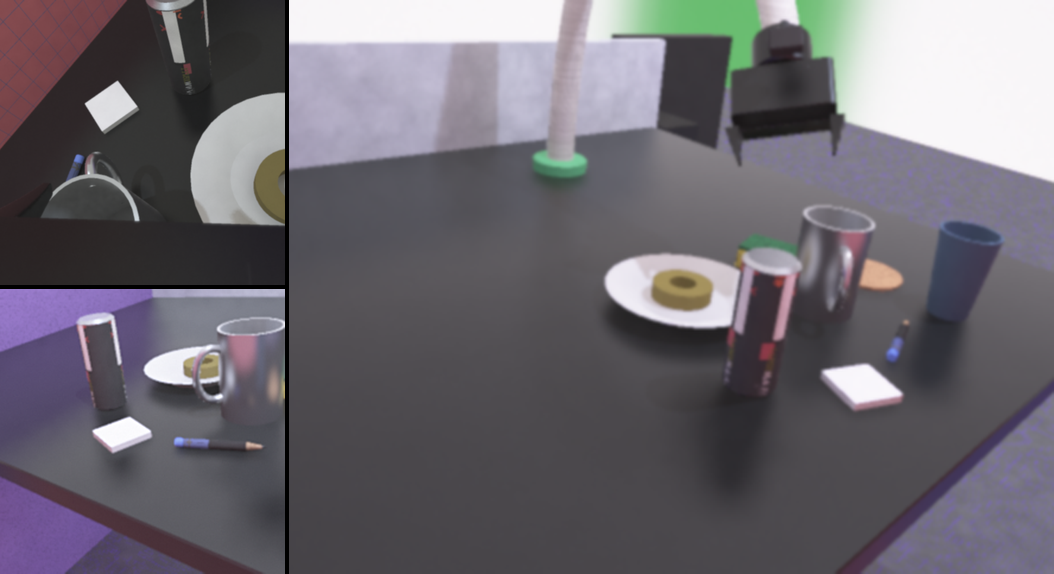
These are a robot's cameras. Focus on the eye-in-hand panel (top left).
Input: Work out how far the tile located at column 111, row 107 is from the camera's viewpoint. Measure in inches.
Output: Close to 13.6 in.
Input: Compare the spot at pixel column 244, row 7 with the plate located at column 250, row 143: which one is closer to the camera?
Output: The nearer one is the plate located at column 250, row 143.
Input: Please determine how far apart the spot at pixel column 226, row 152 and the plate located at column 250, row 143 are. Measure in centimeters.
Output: approx 2.8 cm
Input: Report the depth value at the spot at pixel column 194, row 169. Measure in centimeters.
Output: 26.6 cm, roughly.
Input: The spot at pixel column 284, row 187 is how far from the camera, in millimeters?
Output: Its depth is about 251 mm.
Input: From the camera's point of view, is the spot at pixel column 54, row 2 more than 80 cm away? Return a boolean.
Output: false
